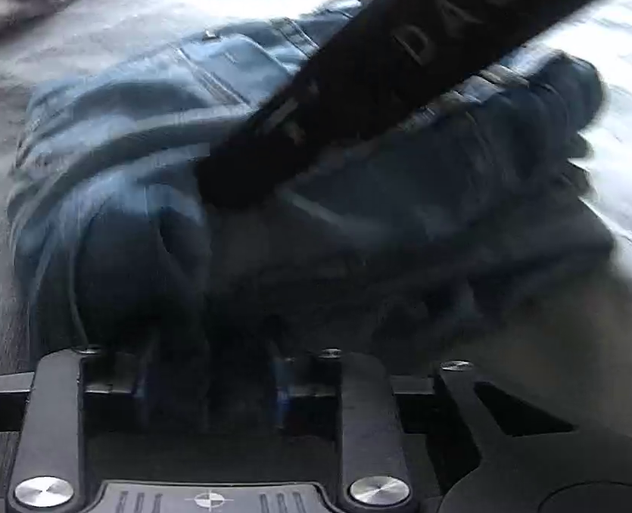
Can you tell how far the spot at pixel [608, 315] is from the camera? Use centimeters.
Roughly 20.5 cm from the viewpoint.
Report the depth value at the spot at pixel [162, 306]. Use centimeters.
Approximately 12.9 cm.
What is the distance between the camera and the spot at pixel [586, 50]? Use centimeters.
It's 43.6 cm away.
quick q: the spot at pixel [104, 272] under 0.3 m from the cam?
Yes
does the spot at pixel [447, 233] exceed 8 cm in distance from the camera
Yes
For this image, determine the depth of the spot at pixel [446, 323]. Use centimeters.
That's 17.8 cm.
